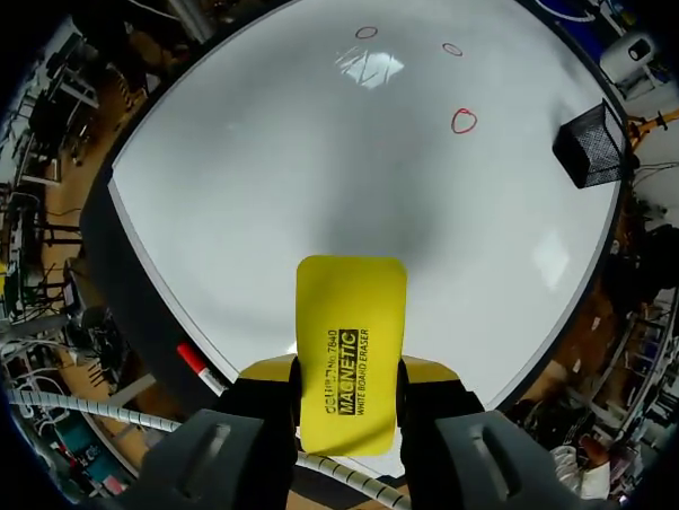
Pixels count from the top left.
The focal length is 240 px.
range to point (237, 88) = 20.1 cm.
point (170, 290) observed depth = 20.8 cm.
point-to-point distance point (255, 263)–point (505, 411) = 34.2 cm.
